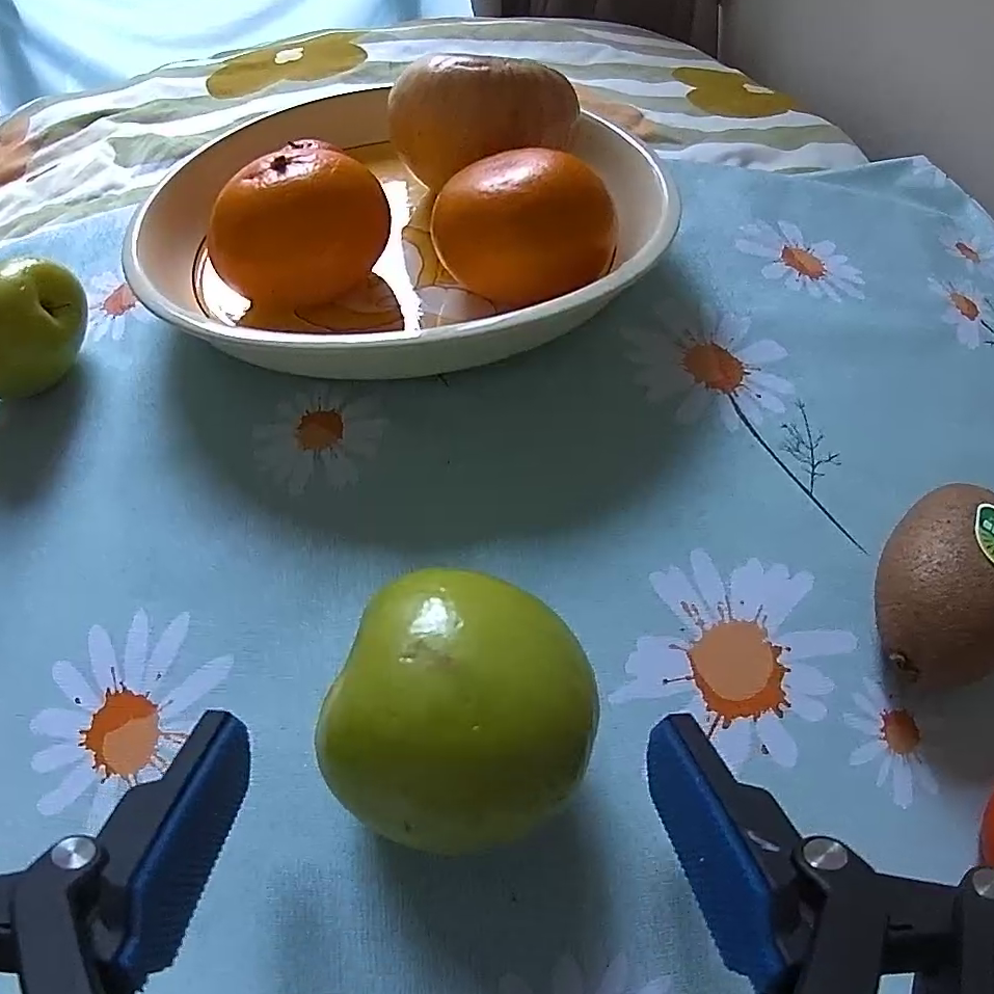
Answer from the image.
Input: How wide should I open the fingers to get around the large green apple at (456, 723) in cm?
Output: Roughly 4.4 cm.
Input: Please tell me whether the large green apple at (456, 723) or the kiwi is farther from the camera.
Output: The kiwi.
